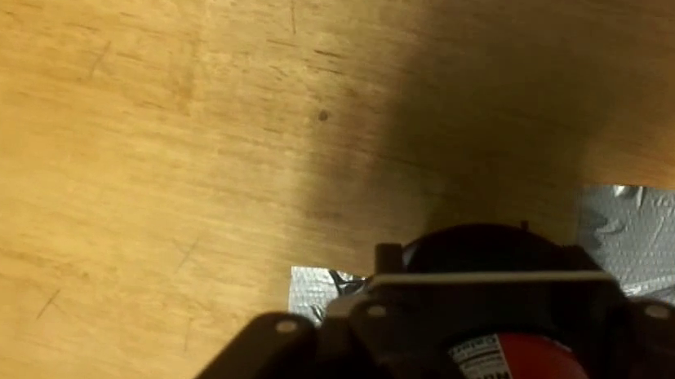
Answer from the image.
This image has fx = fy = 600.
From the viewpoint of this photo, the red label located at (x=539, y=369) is 132 mm away.
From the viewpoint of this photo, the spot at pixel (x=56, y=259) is 260 mm away.
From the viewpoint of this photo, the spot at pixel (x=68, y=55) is 240 mm away.
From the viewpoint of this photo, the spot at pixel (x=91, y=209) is 253 mm away.
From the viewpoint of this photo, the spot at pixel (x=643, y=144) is 228 mm away.
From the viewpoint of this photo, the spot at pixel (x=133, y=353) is 267 mm away.
